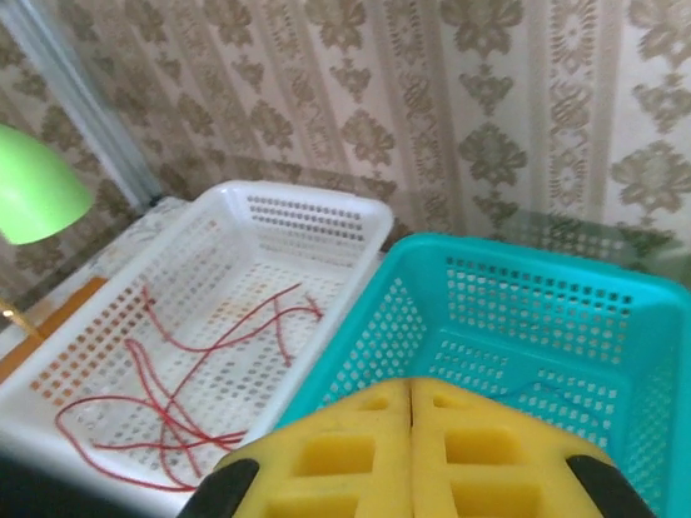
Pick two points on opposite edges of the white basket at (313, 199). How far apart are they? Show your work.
Real span ≈ 39.8 cm
Edges: (63, 473), (355, 195)
Apparent span = √((355 - 63)² + (473 - 195)²) = 403 px
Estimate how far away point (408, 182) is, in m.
0.542
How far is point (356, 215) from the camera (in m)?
0.540
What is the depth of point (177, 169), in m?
0.784
